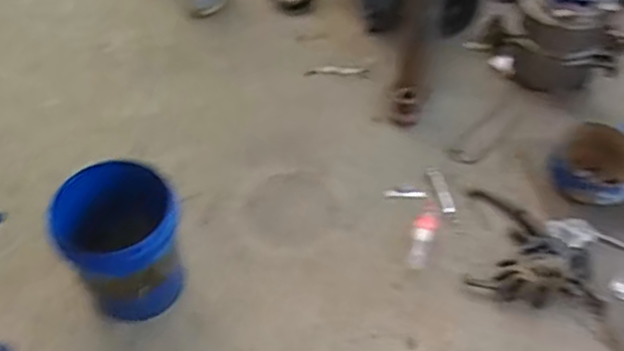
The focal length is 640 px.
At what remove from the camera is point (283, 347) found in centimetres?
159.3

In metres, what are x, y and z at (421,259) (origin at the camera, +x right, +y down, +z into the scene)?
(0.295, 0.227, 1.726)

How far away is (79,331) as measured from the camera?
1.591 metres

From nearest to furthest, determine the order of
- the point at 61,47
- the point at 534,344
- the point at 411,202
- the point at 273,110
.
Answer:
the point at 534,344, the point at 411,202, the point at 273,110, the point at 61,47

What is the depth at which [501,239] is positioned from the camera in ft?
5.873

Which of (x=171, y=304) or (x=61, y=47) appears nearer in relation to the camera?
(x=171, y=304)

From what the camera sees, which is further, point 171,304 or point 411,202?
point 411,202

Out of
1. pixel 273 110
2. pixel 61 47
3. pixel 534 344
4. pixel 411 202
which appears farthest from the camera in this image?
pixel 61 47

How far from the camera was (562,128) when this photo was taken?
1.998 metres

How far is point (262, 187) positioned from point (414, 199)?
0.448 meters

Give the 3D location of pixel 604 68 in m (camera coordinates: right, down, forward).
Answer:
(0.942, -0.345, 2.058)

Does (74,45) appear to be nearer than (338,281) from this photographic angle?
No

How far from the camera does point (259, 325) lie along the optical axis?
1627mm

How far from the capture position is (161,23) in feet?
8.154

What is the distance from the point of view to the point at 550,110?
2.074 meters

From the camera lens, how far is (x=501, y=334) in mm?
1662

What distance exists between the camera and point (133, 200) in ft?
5.551

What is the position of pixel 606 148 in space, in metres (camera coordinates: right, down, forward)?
(0.837, -0.078, 1.817)

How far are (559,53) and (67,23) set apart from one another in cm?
181.6

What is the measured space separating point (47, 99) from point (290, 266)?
3.692ft

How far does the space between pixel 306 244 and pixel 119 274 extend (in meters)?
0.529

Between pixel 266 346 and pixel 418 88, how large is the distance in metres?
0.987

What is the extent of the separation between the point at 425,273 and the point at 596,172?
60.7 centimetres
